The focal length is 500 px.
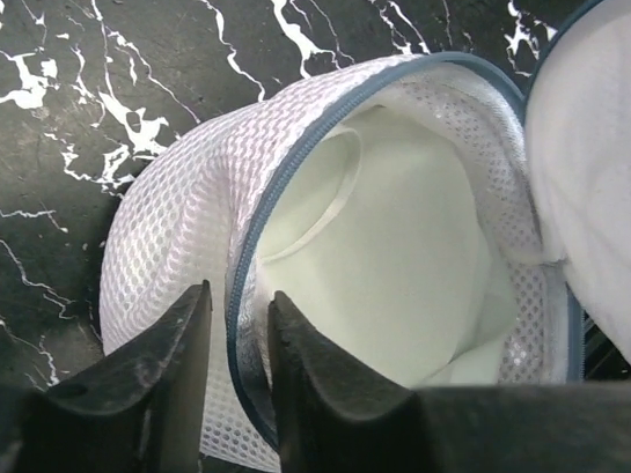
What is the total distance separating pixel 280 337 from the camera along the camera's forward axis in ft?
0.340

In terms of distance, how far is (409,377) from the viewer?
7.95 inches

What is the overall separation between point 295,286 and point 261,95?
108 mm

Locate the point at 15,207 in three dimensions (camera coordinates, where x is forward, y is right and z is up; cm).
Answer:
(19.6, -12.7, 1.2)

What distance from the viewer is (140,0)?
216 millimetres

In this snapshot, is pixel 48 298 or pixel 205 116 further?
pixel 205 116

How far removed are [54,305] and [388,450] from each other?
0.213 m

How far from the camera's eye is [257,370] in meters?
0.132

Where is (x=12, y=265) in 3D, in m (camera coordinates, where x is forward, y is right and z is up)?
(0.197, -0.129, -0.012)

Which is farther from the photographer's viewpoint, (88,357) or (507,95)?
(88,357)

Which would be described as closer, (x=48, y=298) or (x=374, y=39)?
(x=48, y=298)

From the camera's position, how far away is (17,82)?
193mm

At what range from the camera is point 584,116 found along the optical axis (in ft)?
0.507

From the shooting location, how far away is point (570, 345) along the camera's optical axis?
19.0cm

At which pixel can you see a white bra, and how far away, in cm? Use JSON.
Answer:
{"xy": [387, 253], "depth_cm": 20.1}

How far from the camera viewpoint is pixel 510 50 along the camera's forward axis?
0.338 metres

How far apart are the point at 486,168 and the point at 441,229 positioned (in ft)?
0.092

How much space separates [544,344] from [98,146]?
19.5 centimetres
